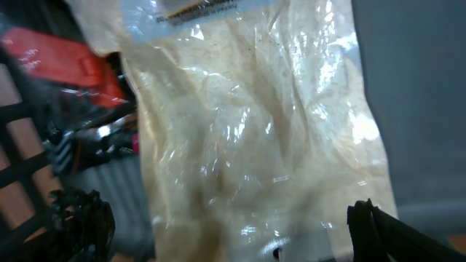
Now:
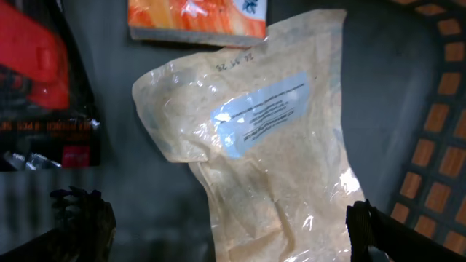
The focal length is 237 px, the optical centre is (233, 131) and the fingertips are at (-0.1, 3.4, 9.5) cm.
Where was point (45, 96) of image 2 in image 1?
[103, 98]
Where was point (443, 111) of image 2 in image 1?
out of view
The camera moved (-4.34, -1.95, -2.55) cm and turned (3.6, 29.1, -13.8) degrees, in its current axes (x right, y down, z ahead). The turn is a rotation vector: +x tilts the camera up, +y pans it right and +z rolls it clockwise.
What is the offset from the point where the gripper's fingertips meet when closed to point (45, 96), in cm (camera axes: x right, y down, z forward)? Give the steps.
Same point in image 1: (103, 98)
Lens distortion: small
With the camera's turn undone = (103, 98) rotated by (-3.6, -29.1, 13.8) degrees = (-115, 30)
Disparity in x = -115 - 45 = -160 px
Pixels from centre = -115 - 233 = -348 px
Depth = (focal length * move right - pixels from centre * move ahead) / disparity = (237 * (-4.34) - (-348) * (-2.55)) / (-160) = (-1028.58 - 887.4) / (-160) = -1915.98 / (-160) = 12.0 cm
Right of the camera ~ -9.7 cm
Down from the camera ~ -1.8 cm
Offset = (right, down, depth) - fingertips = (-9.7, -1.8, 12.0) - (-0.1, 3.4, 9.5) = (-9.6, -5.2, 2.5) cm
Between the fingers? no
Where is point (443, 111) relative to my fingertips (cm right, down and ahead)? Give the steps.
Same point in image 1: out of view, so can't triangulate
Depth by eye ~ 22.5 cm
Right of the camera ~ 20.2 cm
Down from the camera ~ -1.9 cm
Offset = (right, down, depth) - fingertips = (20.2, -1.9, 22.5) - (-0.1, 3.4, 9.5) = (20.3, -5.3, 13.0) cm
Between the fingers? no
